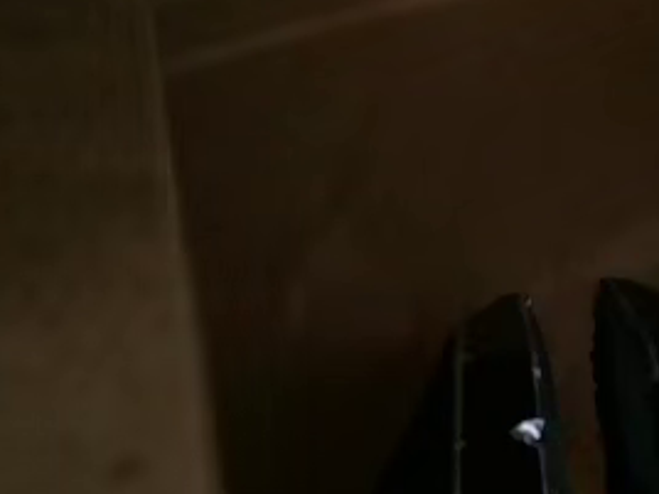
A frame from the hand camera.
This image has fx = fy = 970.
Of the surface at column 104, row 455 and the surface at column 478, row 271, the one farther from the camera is the surface at column 478, row 271.
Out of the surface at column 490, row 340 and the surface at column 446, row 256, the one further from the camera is the surface at column 446, row 256.
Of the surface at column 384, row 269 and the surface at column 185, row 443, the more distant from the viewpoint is the surface at column 384, row 269.
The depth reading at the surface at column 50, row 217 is 0.090 m.
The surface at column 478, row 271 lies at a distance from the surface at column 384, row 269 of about 0.010 m.
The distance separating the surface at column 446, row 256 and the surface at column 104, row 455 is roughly 0.044 m.
